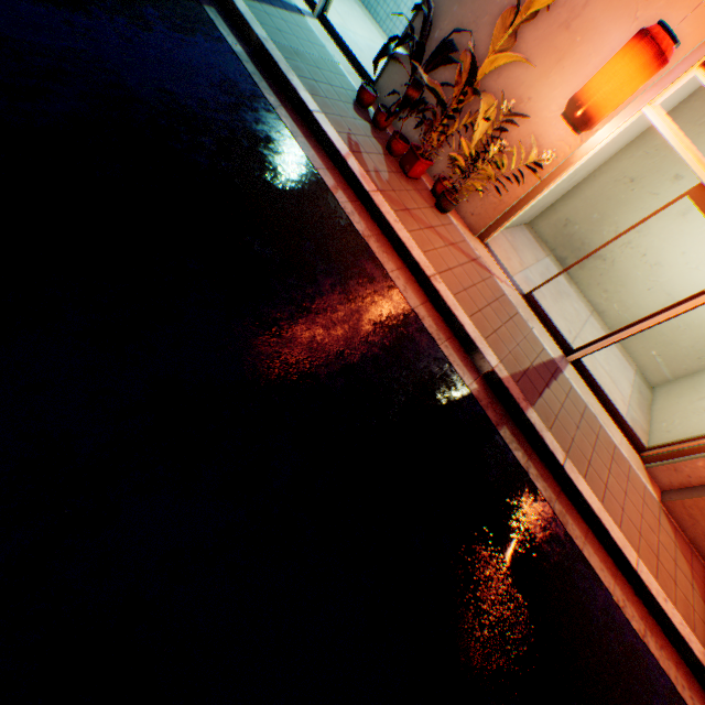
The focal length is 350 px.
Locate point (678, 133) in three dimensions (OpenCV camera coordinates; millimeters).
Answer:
(3824, -2568, 4141)

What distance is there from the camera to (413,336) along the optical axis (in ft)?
13.3

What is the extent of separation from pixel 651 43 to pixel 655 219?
4332 mm

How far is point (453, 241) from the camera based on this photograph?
534 centimetres

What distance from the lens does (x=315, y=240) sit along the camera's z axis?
3875 mm

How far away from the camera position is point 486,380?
14.5ft

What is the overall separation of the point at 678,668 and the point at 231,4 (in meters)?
10.0

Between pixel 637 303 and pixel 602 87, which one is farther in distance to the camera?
pixel 637 303

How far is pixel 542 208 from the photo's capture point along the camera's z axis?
745 cm

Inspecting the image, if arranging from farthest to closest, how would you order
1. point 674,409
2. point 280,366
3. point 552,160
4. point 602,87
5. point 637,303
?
point 637,303 > point 674,409 > point 552,160 > point 602,87 > point 280,366

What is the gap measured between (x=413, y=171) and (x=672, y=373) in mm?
6772

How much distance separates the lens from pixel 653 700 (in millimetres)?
3521

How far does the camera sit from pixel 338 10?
24.5 ft

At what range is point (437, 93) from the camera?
484 cm

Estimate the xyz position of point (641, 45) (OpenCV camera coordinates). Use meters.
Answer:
(2.82, -3.00, 3.44)

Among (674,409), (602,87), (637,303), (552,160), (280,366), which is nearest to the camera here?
(280,366)

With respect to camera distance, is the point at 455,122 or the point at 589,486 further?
the point at 455,122

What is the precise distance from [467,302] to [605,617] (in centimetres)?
375

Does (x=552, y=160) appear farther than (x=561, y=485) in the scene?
Yes

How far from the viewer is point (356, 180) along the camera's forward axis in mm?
4629

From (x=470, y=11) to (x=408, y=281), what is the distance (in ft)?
12.9

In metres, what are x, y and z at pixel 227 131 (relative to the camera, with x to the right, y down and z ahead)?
(-1.38, -2.44, 3.89)

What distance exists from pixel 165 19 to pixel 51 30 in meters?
1.59
